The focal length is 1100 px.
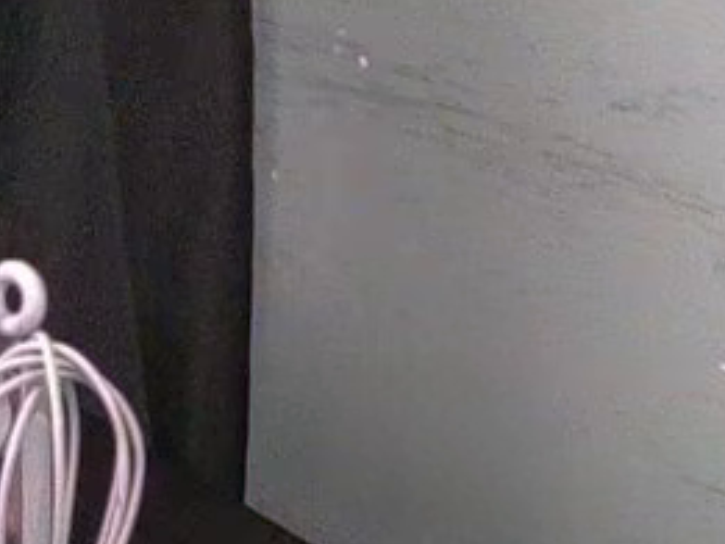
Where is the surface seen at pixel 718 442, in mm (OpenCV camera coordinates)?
(239, 116, 737)

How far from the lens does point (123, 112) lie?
0.892m

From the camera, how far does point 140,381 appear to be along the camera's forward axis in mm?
985

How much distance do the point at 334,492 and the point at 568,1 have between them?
0.491m

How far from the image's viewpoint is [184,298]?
95.1 centimetres

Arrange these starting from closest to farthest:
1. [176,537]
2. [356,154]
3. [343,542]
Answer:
[176,537] → [356,154] → [343,542]

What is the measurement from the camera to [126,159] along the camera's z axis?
0.908 meters

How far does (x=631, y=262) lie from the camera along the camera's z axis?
29.27 inches

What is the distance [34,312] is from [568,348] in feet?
1.864

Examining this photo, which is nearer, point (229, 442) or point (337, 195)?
point (337, 195)

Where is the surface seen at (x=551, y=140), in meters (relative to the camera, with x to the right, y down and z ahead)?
(0.130, -0.090, 0.759)

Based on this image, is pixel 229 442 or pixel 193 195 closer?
pixel 193 195

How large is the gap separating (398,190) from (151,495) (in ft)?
1.122

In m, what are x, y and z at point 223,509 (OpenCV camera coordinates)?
(-0.077, 0.132, 0.602)

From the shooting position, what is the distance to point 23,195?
0.885 meters

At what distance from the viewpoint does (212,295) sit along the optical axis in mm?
952

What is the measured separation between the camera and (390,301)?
0.887 metres

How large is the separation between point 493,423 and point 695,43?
0.330 m

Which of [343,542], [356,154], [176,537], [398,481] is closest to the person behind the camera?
[176,537]

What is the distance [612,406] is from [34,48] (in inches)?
20.13

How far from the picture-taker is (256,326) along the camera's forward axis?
998 mm

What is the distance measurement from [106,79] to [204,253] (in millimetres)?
166
